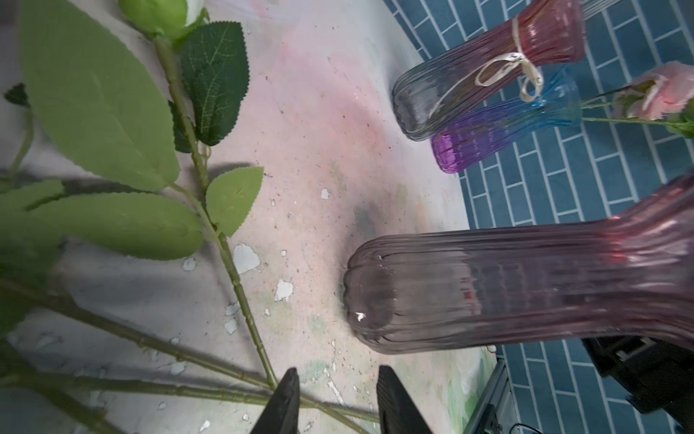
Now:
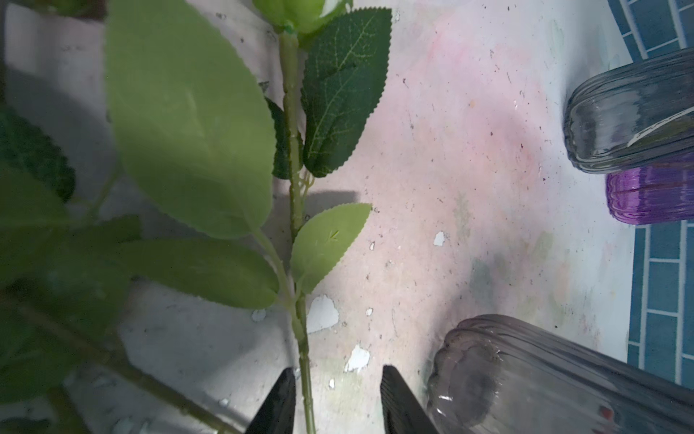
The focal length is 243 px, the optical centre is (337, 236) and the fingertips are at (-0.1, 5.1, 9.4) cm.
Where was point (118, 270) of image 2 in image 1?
[45, 229]
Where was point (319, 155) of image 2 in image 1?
[210, 128]
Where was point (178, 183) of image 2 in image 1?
[94, 147]
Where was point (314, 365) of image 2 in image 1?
[248, 299]
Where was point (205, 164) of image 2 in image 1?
[116, 131]
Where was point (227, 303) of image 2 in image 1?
[157, 255]
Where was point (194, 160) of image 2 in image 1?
[105, 128]
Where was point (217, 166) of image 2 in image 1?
[127, 134]
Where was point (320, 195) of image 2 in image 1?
[220, 167]
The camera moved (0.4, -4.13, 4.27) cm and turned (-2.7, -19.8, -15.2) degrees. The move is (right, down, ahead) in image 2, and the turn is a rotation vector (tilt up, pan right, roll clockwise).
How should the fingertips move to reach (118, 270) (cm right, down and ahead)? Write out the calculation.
Match in image 1: (45, 229)
Lens distortion: small
With the camera's turn undone = (45, 229) rotated by (2.7, 19.8, 15.2) degrees = (202, 173)
Disparity in y = 173 - 270 = -97 px
Pixels from centre = 173 - 236 = -63 px
Depth = (focal length · move down - pixels from centre · move ahead) / disparity = (243 · (-4.13) - (-63) · 4.27) / (-97) = (-1003.59 - (-269.01)) / (-97) = -734.58 / (-97) = 7.6 cm
Right of the camera ≈ -6.9 cm
Down from the camera ≈ 0.9 cm
Offset = (right, down, depth) - fingertips = (-6.9, 0.9, 7.6) - (-0.1, 5.1, 9.4) = (-6.8, -4.2, -1.8) cm
Between the fingers? no
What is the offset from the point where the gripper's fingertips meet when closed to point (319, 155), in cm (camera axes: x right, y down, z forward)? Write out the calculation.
Match in image 1: (210, 128)
Lens distortion: small, but non-square pixels can throw off triangulation
Depth ≈ 10.5 cm
Right of the camera ≈ -0.8 cm
Down from the camera ≈ -3.3 cm
Offset = (right, down, depth) - fingertips = (-0.8, -3.3, 10.5) - (-0.1, 5.1, 9.4) = (-0.7, -8.4, 1.1) cm
Between the fingers? no
